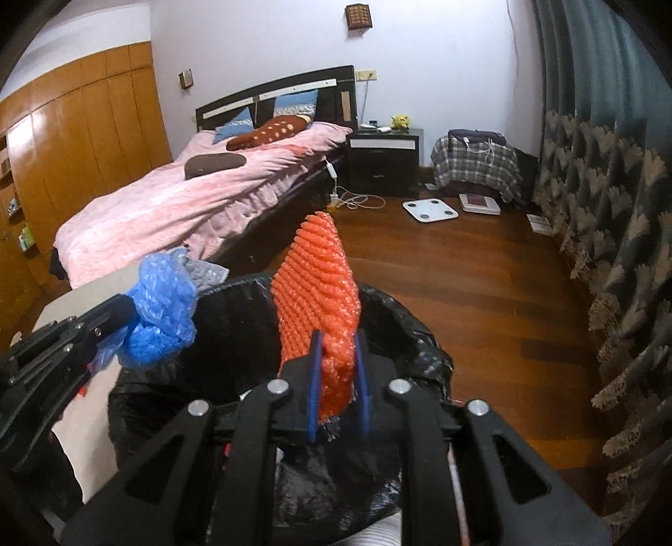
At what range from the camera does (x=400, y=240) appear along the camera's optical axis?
1.303m

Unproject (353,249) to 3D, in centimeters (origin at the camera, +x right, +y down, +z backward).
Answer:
(8.0, -13.1, -128.7)

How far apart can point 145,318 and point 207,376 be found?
0.697 ft

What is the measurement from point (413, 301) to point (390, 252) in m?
0.342

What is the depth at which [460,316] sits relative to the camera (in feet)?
2.870

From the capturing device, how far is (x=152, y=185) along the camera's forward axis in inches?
47.16

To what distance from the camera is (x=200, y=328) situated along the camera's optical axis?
1.014 feet

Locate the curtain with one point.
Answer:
[608, 210]

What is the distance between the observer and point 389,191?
1.725m

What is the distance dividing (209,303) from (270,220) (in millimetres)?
926

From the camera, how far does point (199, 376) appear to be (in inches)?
11.36

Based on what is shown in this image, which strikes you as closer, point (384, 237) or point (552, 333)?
point (552, 333)

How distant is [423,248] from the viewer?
123.4 cm

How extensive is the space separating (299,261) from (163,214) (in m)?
0.842

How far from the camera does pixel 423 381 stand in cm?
18.7

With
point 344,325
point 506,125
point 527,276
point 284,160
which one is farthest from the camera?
point 506,125

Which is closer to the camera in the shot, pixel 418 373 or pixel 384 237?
pixel 418 373

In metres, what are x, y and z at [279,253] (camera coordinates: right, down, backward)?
(-0.297, -0.114, -1.316)
